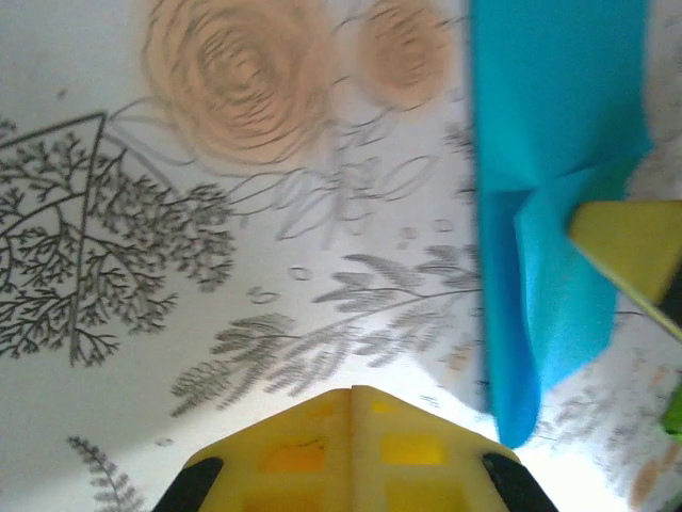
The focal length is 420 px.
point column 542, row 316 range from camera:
6in
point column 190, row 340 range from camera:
4in
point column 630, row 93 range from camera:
6in
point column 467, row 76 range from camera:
5in
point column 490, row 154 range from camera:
5in
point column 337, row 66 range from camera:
4in
